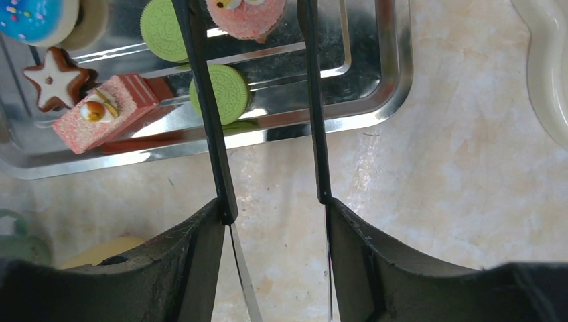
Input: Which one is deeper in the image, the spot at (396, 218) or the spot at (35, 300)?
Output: the spot at (396, 218)
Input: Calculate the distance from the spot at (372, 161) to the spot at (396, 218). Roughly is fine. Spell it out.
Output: fifty-four millimetres
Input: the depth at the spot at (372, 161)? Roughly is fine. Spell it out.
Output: two hundred thirty-two millimetres
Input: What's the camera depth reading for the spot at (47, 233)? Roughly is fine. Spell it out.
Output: two hundred sixty-eight millimetres
